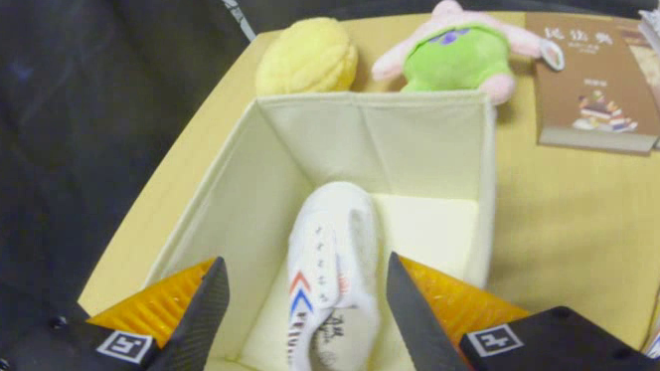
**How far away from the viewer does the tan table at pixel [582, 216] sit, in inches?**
10.2 in

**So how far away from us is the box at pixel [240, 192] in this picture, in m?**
0.248 m

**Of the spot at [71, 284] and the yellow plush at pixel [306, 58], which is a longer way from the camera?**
the spot at [71, 284]

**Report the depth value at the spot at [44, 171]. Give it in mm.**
462 mm

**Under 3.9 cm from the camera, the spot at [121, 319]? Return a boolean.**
false

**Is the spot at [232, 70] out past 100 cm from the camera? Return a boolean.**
false

